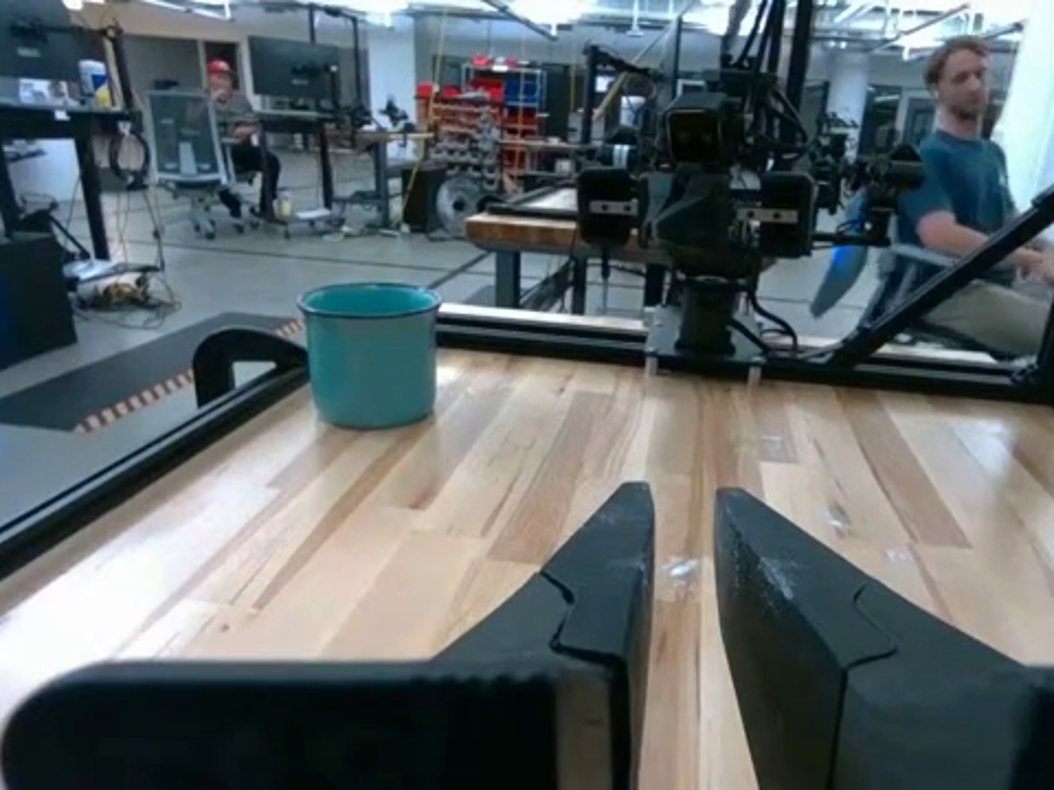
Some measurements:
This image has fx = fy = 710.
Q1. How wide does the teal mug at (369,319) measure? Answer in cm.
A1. 9.7 cm

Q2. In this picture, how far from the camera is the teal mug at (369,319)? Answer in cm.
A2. 53.4 cm

